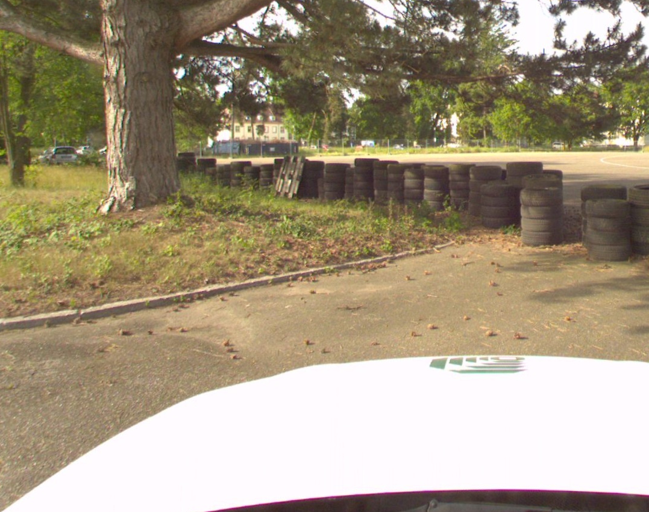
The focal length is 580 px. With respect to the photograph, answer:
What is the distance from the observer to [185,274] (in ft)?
22.5

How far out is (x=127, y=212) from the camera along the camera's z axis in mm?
9415

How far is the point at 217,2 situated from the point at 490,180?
619cm

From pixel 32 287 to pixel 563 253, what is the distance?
5831mm

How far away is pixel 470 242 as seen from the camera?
8.78m

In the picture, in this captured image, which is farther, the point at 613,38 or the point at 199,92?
the point at 199,92

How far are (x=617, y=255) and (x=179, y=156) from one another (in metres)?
6.71

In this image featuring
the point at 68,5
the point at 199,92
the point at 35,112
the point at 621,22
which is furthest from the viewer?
the point at 35,112

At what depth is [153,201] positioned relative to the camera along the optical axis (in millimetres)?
9573

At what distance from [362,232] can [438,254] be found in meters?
1.21

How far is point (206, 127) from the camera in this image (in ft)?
57.0

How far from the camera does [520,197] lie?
8.33 m

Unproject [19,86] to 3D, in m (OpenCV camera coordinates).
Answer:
(-8.67, -5.05, 19.22)

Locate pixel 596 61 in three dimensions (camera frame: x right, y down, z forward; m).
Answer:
(4.70, -3.25, 9.10)

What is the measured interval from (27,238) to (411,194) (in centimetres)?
699

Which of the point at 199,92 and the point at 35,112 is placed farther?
the point at 35,112

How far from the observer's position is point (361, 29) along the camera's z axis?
781cm

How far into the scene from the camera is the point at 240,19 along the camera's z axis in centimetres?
915

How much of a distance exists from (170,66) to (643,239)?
7587mm

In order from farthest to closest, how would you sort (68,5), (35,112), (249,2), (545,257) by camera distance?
(35,112)
(68,5)
(249,2)
(545,257)

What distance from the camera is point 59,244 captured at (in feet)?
26.6

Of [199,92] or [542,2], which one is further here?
[199,92]

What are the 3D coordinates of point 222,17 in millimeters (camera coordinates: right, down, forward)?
(-1536, -3601, 9122)
